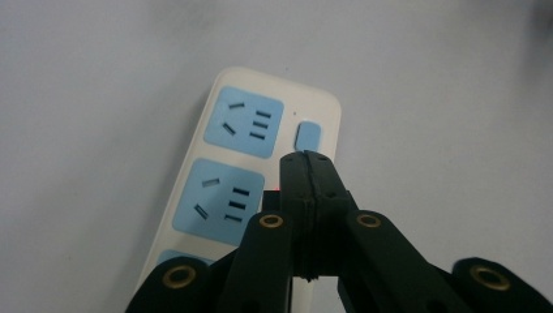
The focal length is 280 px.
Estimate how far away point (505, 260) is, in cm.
16.5
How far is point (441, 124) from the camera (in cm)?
19.4
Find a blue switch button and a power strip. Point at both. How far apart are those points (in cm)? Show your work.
Blue switch button: pixel (308, 136), depth ≈ 14.4 cm
Power strip: pixel (196, 179), depth ≈ 12.9 cm
Difference across the image ≈ 5.7 cm
Depth difference = 14.4 - 12.9 = 1.5 cm
Distance = √(difference across the image² + depth difference²) = √(5.7² + 1.5²) = 5.9 cm
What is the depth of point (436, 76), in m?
0.210
